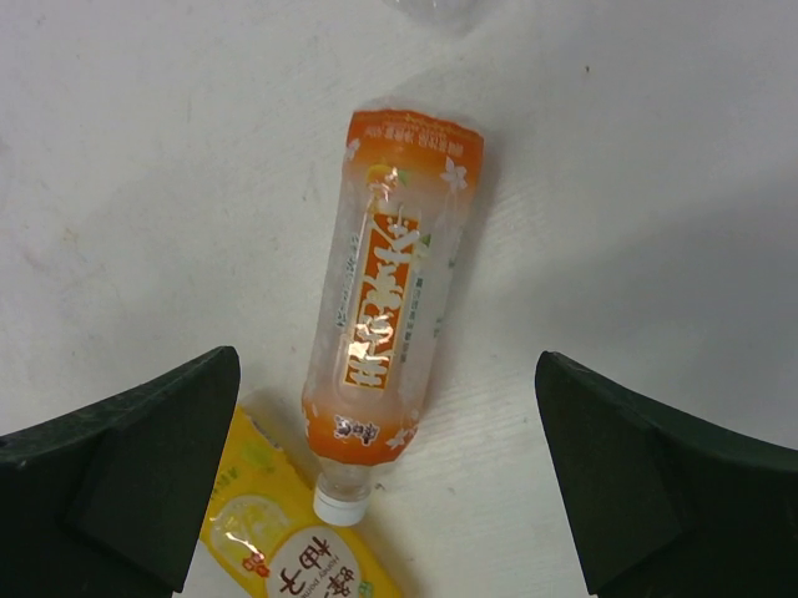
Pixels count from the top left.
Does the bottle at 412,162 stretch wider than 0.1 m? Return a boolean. false
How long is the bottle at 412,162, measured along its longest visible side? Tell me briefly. close to 0.212 m
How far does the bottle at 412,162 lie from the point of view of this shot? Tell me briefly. Around 0.209 m.
